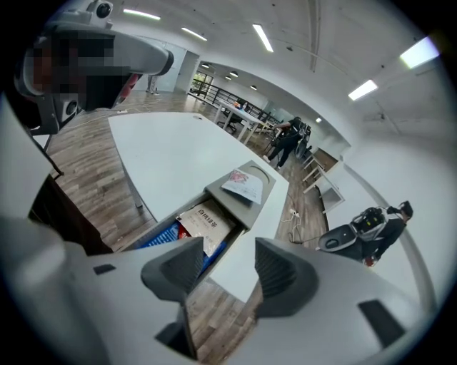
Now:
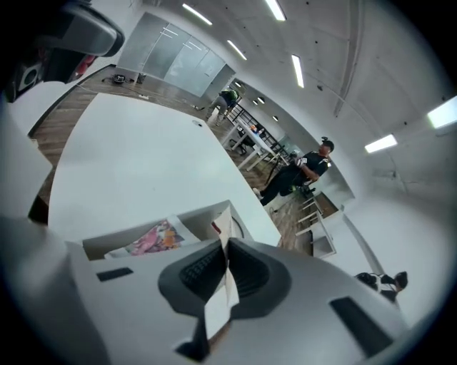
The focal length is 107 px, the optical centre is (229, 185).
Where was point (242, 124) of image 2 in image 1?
[224, 104]
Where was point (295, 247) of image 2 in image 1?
[306, 203]
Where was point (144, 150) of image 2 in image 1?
[183, 147]
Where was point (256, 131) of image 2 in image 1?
[240, 107]
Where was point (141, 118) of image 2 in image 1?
[160, 127]
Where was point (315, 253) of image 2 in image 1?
[326, 205]
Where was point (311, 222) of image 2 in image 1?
[315, 178]
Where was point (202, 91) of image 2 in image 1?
[172, 85]
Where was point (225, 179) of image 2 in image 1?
[238, 152]
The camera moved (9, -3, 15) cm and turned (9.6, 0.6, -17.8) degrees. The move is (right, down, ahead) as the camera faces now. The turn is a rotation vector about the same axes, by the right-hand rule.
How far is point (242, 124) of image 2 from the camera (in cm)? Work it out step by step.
In image 1: (224, 104)
Lens distortion: too large to triangulate
Depth by eye ≈ 198.9 cm
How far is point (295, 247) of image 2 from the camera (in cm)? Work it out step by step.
In image 1: (306, 203)
Lens distortion: too large to triangulate
Depth by eye ≈ 197.6 cm
